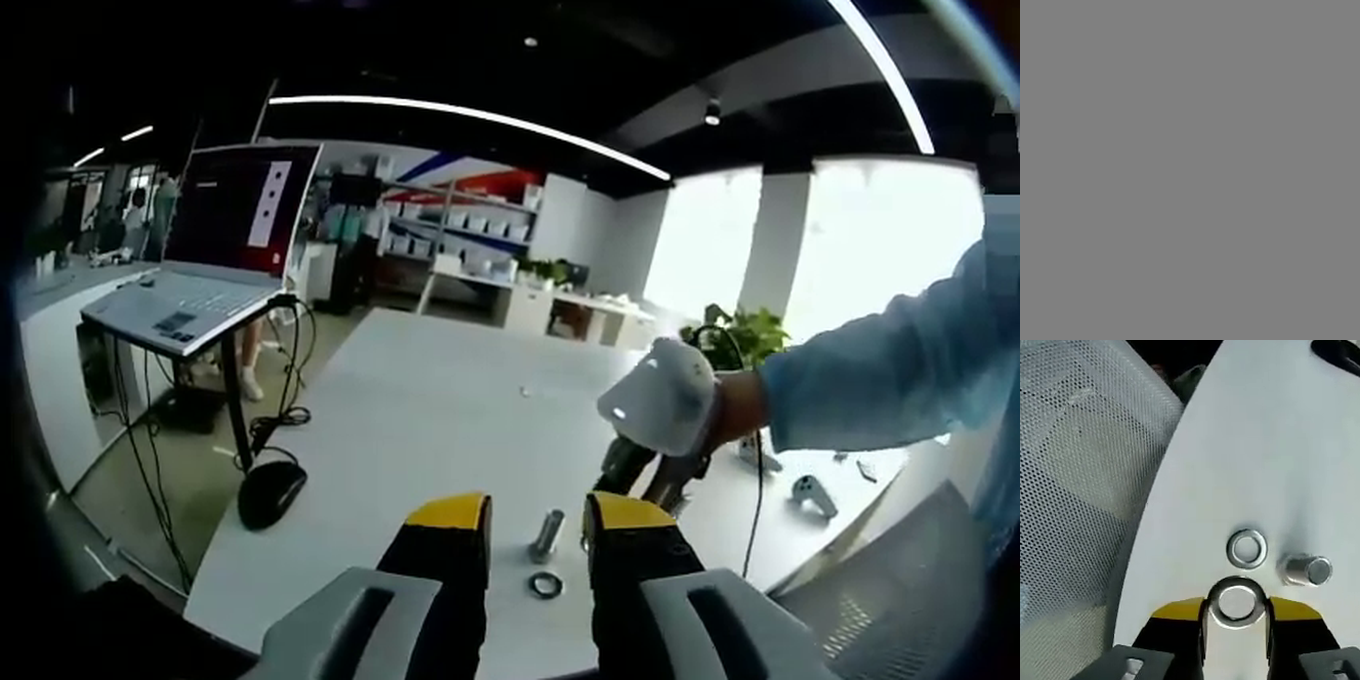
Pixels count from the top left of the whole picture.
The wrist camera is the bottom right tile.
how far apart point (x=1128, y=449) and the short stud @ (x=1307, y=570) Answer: Straight line: 20.3 cm.
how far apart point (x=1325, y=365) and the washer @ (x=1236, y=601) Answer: Straight line: 33.0 cm.
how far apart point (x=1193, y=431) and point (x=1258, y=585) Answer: Straight line: 17.4 cm.
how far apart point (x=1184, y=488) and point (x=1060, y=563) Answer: Straight line: 14.9 cm.
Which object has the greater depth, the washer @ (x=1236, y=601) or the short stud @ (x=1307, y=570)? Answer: That would be the washer.
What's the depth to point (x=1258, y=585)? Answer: It's about 11.6 cm away.
